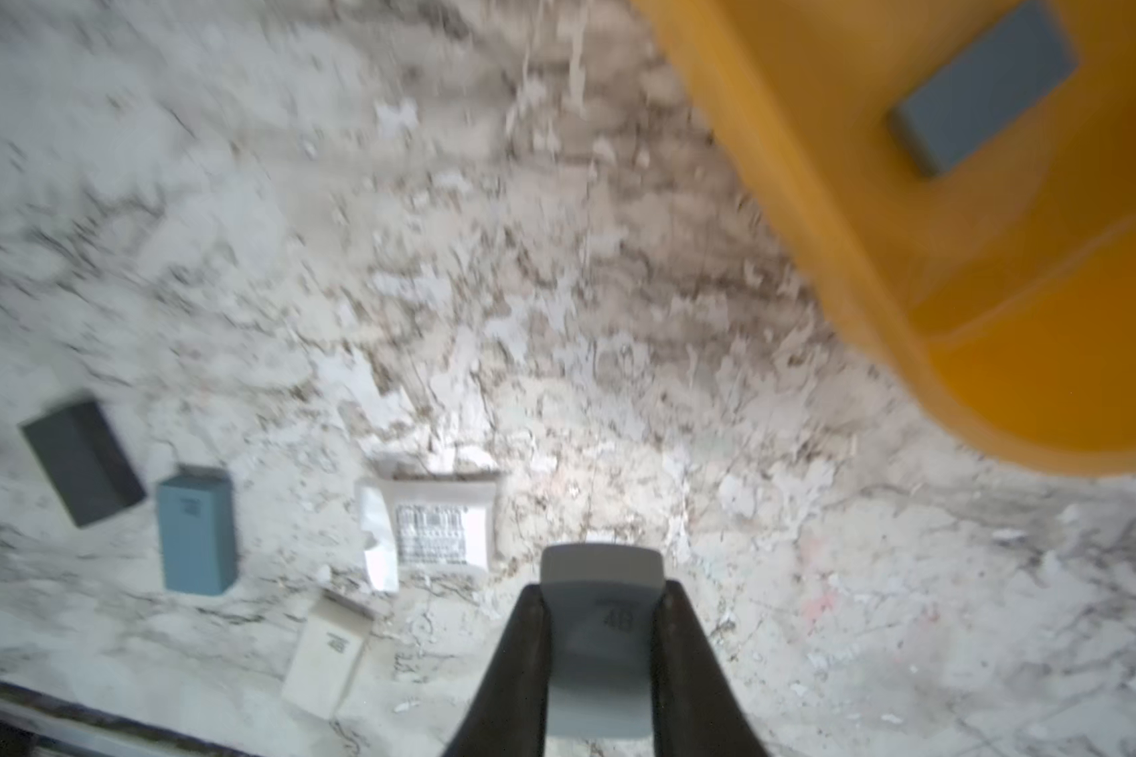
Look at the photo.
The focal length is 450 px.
1. Would nudging the grey eraser at (600,646) leftward in the camera's view give it more room from the grey-blue eraser at (983,86)?
yes
2. Pushed sideways the long way to the frame's border, which border does the storage box at (987,306) hit, right or left?
left
3. Starting at the grey-blue eraser at (983,86) in the picture, which horizontal direction leads toward the grey eraser at (600,646), left or right?
left
